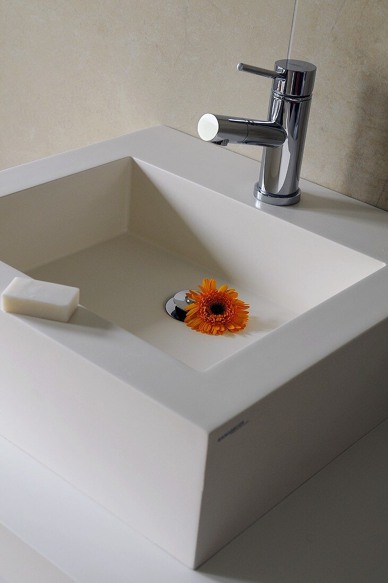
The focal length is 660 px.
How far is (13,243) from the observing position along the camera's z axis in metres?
0.95

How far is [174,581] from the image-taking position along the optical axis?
64 cm

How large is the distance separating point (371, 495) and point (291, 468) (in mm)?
104

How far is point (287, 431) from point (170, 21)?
74cm

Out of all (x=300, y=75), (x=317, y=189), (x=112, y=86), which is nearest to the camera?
(x=300, y=75)

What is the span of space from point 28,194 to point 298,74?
404 millimetres

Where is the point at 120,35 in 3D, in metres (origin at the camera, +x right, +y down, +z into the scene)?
(-0.13, -0.45, 1.17)

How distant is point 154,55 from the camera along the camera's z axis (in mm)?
1134

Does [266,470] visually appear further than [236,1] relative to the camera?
No

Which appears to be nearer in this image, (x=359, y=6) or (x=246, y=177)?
(x=359, y=6)

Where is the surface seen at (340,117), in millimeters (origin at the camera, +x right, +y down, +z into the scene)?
(210, -249, 946)

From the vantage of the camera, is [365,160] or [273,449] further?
[365,160]

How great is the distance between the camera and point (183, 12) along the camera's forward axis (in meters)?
1.06

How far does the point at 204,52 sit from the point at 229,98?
0.08 m

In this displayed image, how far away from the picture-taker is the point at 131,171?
1.07 m

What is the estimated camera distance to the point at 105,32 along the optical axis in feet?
3.90

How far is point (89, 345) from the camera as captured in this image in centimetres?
64

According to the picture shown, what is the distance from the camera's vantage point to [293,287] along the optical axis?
921 millimetres

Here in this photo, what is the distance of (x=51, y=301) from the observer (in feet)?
2.20

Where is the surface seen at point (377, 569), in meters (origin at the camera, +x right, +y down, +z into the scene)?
(0.19, 0.28, 0.67)

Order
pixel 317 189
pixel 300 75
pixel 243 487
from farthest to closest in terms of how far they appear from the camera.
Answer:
pixel 317 189, pixel 300 75, pixel 243 487

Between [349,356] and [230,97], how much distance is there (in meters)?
0.54

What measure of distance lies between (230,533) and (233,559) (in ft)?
0.08
